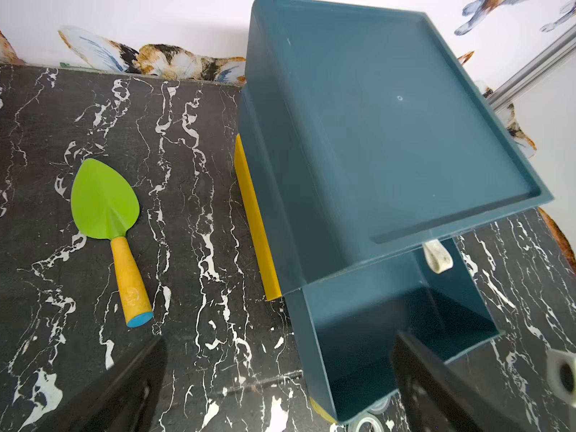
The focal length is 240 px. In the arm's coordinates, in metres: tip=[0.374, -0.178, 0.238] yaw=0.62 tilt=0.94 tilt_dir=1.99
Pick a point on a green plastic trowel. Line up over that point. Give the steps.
Green plastic trowel: pixel (105, 206)
Where the gripper would land: (232, 337)
Error right in the image ~ -0.171 m
Error up in the image ~ 0.143 m
Image right, in the arm's axes = (cos(yaw), sin(yaw)) = (cos(0.62), sin(0.62)) = (0.814, 0.581)
Image up, in the arm's axes = (-sin(yaw), cos(yaw)) = (-0.581, 0.814)
Move = error right * image right + error up * image up = -0.171 * (0.814, 0.581) + 0.143 * (-0.581, 0.814) = (-0.222, 0.017) m
Goal = tip + move = (0.374, -0.178) + (-0.222, 0.017) = (0.152, -0.161) m
Distance to move = sqrt((-0.222)**2 + 0.017**2) = 0.223 m
Lined up already (within 0.02 m)? 0.223 >= 0.02, so no
